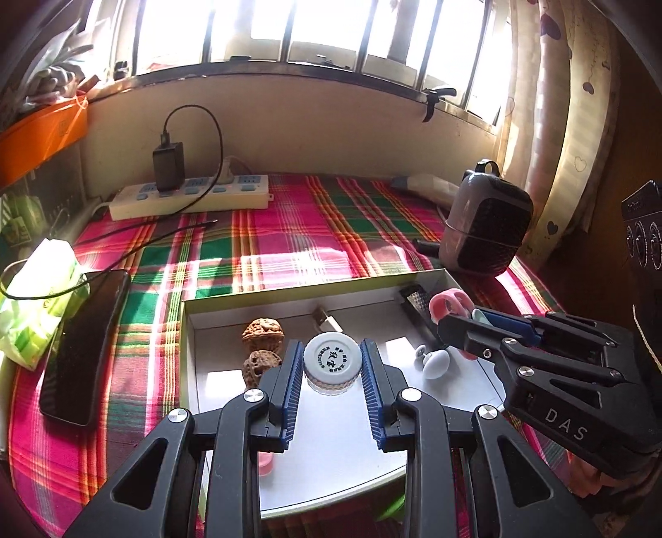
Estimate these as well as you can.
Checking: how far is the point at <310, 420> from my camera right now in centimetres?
about 15.3cm
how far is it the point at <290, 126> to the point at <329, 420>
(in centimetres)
about 45.4cm
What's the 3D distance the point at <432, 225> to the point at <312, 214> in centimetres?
about 20.9cm
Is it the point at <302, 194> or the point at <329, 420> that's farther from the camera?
the point at <302, 194>
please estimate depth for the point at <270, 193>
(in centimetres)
about 37.8cm
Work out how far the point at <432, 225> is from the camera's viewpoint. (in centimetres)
about 40.8cm
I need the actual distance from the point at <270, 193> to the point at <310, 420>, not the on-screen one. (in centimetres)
about 33.3cm
